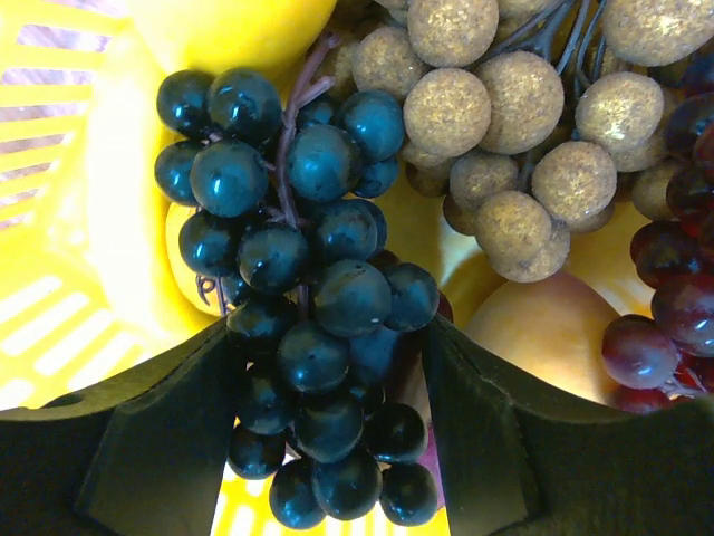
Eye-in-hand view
the depth at pixel 115,395?
1: 306mm
2: 611mm
3: 153mm
4: 77mm
-> 4: 77mm
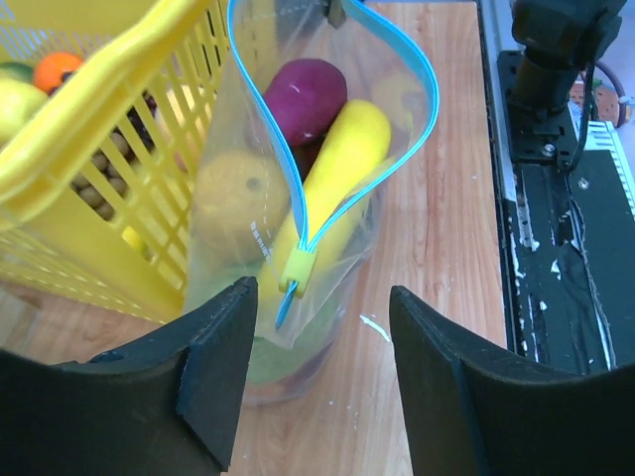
the depth at pixel 20,215?
1: 215mm
2: 97mm
3: 144mm
-> 3: 144mm
